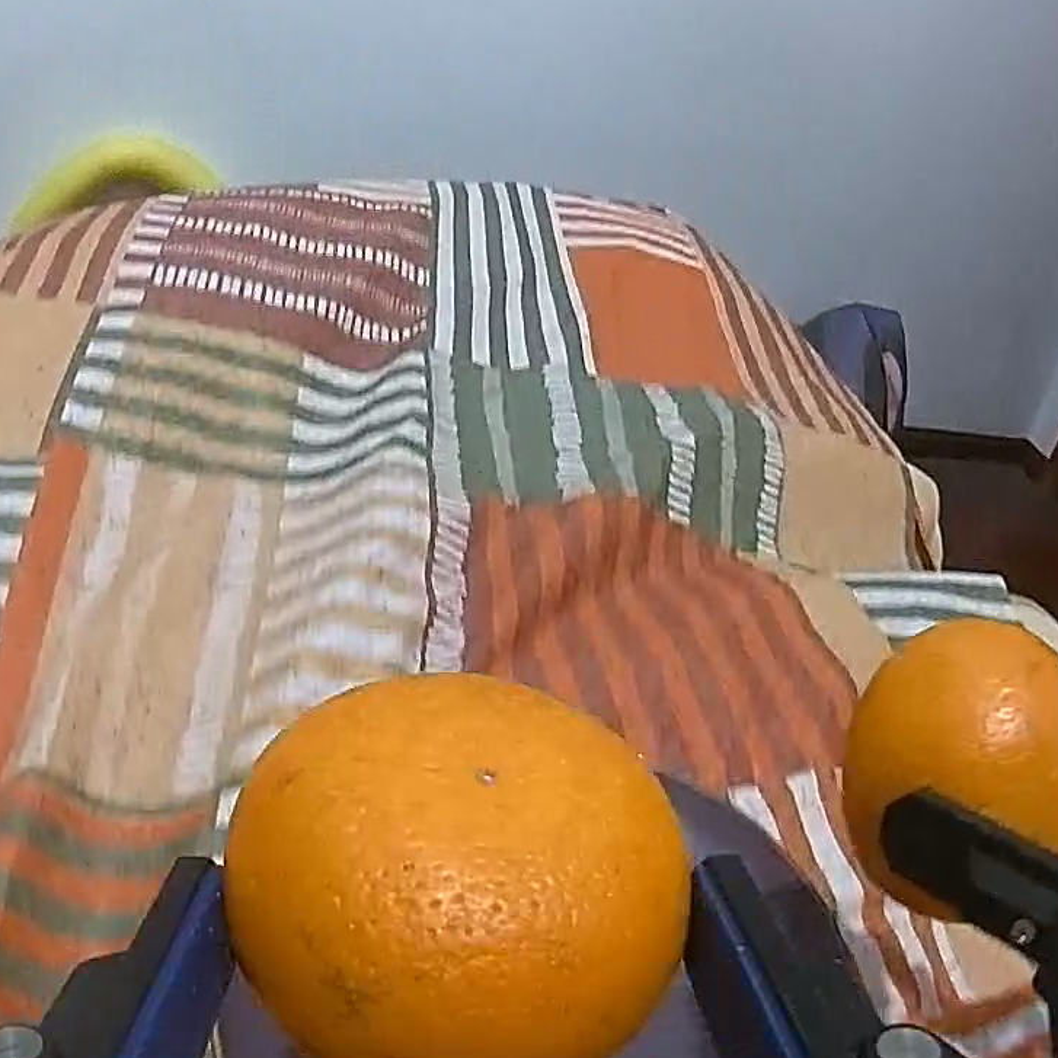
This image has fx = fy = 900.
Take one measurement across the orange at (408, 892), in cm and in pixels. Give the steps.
True size ≈ 5.7 cm
Edge pixels: (226, 892), (687, 892)
Apparent size = 687 - 226 = 461 px
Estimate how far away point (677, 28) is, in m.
1.106
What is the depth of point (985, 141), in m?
1.330
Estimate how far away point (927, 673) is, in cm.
16.3
